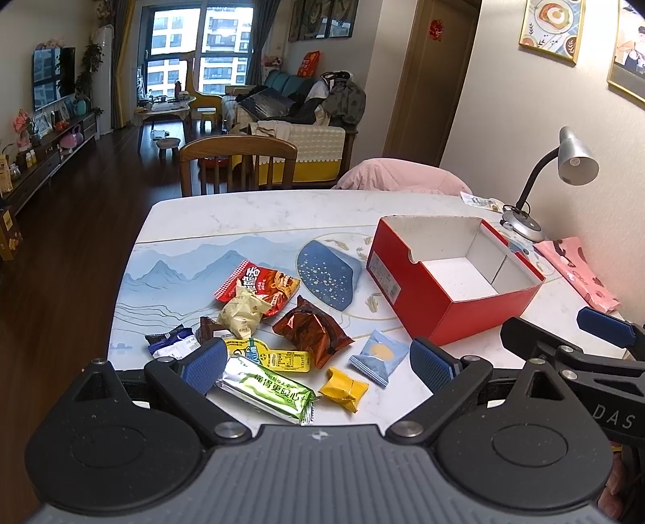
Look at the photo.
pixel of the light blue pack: x=378, y=357
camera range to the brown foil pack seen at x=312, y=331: 0.367 m.
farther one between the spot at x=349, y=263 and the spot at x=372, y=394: The spot at x=349, y=263.
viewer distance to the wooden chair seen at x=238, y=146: 1.027 m.
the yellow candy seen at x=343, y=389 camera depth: 0.337 m.
